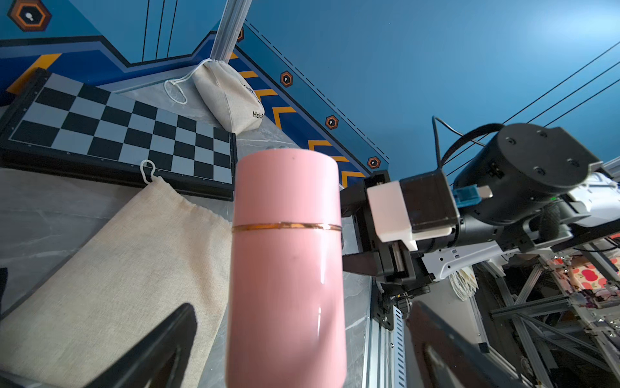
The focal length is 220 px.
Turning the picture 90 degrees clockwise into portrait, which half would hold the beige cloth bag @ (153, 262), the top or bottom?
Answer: top
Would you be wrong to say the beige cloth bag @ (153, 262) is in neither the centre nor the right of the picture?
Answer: no
